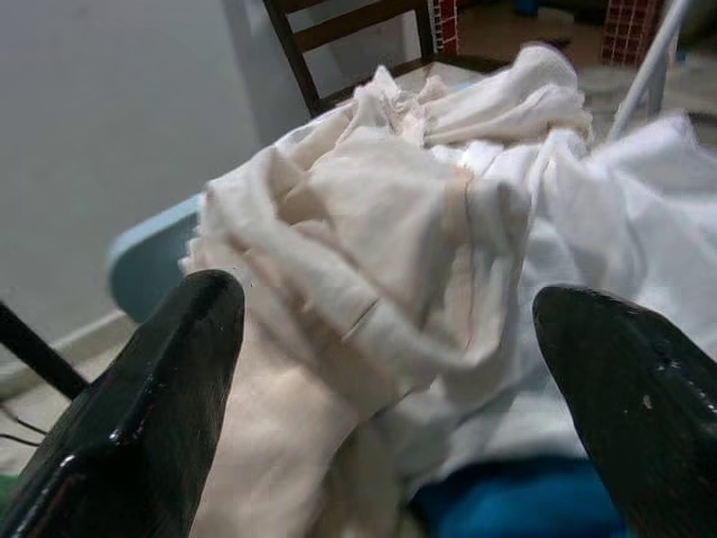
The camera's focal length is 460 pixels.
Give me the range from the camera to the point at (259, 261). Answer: roughly 15.5 centimetres
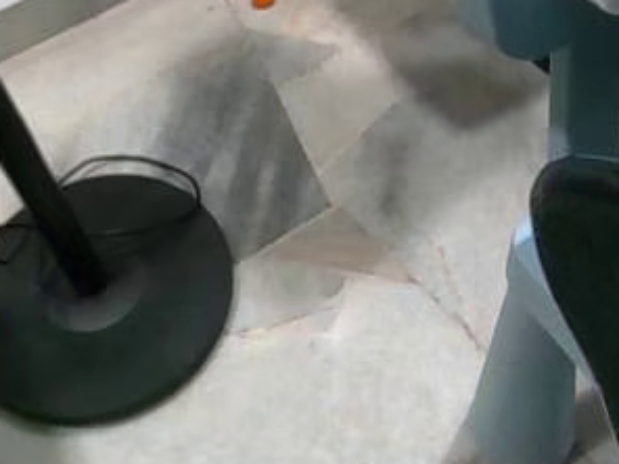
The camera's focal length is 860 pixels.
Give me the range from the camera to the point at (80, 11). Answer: roughly 117.5 centimetres
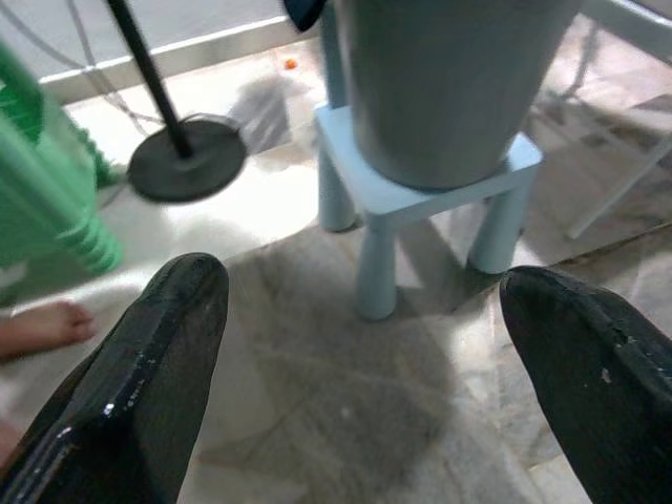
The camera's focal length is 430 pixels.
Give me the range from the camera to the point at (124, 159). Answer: roughly 116.3 centimetres
